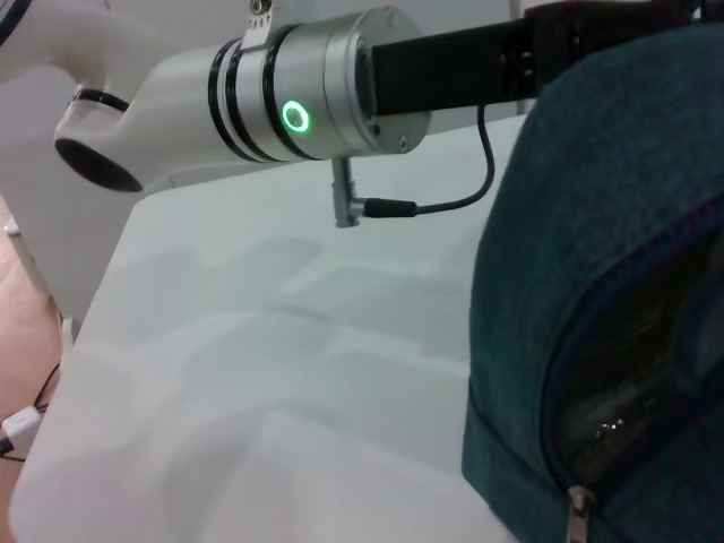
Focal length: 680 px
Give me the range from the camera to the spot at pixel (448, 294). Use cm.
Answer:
45.0 cm
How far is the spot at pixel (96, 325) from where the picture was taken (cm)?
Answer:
47.4 cm
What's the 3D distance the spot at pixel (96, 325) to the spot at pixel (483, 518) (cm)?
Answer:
30.2 cm
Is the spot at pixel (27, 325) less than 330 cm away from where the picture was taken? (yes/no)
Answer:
yes
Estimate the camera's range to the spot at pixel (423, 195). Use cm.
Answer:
58.2 cm
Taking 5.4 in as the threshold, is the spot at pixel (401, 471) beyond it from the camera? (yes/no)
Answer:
yes
